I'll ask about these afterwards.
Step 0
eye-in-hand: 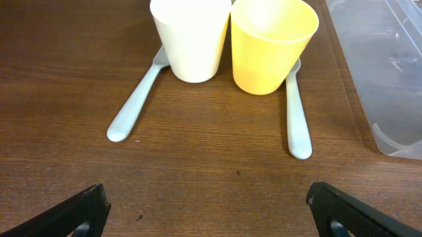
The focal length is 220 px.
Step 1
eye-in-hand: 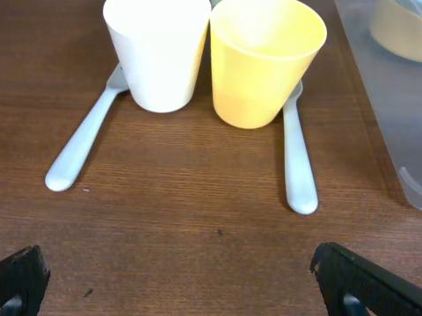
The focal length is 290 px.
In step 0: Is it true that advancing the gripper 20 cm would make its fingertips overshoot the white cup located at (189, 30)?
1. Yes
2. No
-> 1
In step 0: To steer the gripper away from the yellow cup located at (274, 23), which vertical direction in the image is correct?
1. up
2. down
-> 2
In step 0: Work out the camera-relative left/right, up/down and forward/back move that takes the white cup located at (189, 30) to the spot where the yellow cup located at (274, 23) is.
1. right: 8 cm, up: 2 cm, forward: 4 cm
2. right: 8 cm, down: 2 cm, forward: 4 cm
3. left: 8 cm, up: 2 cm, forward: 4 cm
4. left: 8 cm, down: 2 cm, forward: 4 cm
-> 1
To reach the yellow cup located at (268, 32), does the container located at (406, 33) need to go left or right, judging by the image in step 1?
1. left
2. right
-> 1
